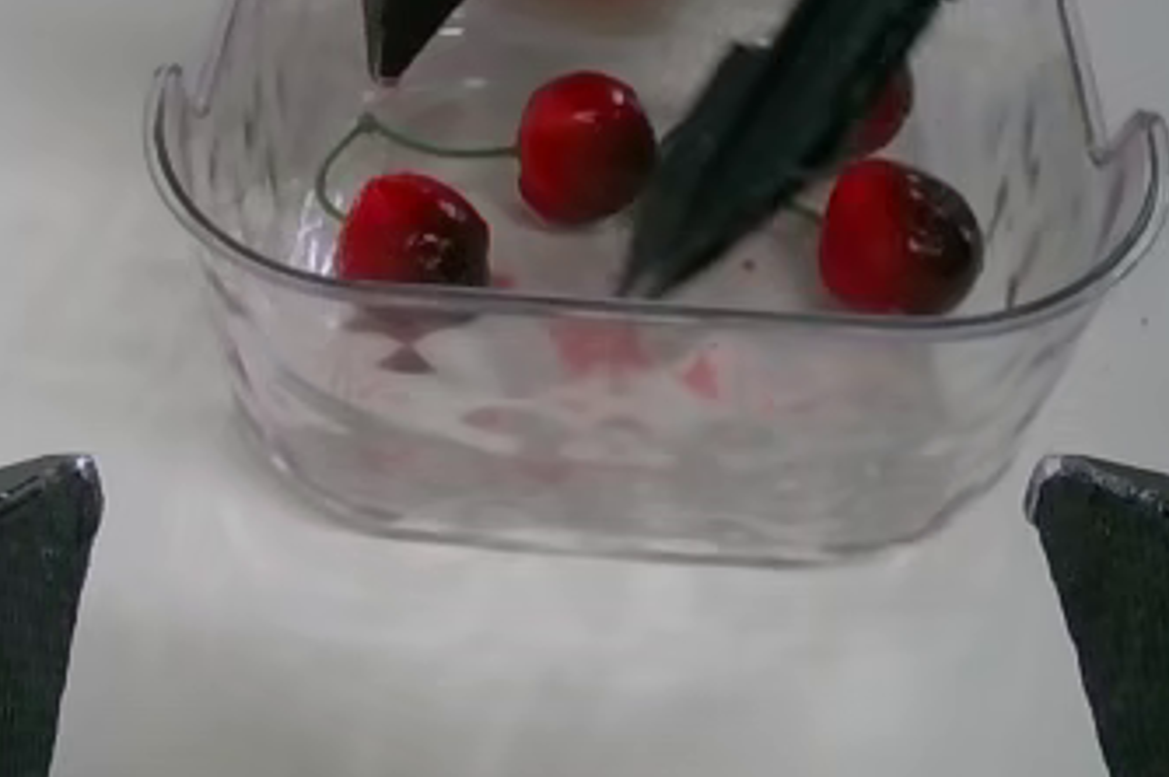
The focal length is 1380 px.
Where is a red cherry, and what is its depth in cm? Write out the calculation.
Pixel: (589, 138)
Opposite edges: (588, 71), (588, 222)
Size in the image = 222 - 71 = 151 px
Physical size ≈ 3.0 cm
Distance = focal length · physical size / size in the image = 1380 · 3.0 / 151 = 27.4 cm
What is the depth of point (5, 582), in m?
0.083
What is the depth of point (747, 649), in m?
0.233
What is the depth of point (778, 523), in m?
0.246
